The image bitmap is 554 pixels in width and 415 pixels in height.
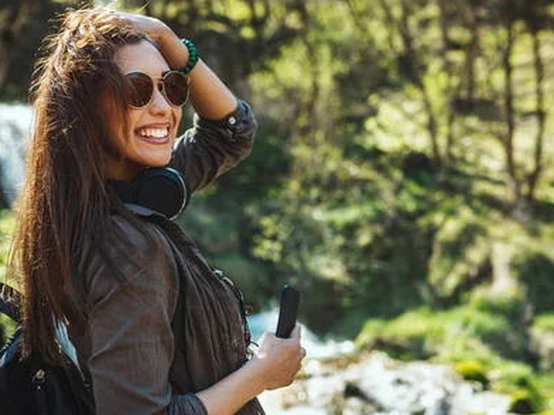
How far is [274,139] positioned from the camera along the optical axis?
47.9ft

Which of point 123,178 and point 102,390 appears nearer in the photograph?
point 102,390

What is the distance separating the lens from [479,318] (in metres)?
8.61

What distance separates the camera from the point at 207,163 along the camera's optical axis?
206 cm

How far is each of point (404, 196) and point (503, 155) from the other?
1800mm

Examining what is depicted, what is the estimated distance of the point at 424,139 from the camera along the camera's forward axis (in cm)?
1379

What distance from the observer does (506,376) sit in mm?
7219

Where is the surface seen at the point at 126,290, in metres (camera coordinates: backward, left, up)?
(-1.35, 0.24, -0.13)

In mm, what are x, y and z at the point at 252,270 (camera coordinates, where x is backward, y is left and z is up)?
(-11936, 352, -900)

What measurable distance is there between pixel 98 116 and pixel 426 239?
415 inches

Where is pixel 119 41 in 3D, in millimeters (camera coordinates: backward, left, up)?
(-1550, 287, 303)

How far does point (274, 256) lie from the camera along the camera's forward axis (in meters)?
11.3

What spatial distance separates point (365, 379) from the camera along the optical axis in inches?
264

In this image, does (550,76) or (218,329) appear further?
(550,76)

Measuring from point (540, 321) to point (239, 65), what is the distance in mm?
7528

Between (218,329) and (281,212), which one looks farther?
(281,212)

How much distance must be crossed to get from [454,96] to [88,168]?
11.5 m

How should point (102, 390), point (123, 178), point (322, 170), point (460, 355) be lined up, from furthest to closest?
point (322, 170), point (460, 355), point (123, 178), point (102, 390)

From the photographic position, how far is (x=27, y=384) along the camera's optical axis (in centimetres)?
147

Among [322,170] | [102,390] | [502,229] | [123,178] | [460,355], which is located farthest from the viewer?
[322,170]

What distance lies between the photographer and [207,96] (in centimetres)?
198

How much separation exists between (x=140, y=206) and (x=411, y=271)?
10.1 meters

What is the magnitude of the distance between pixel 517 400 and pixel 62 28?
562 cm
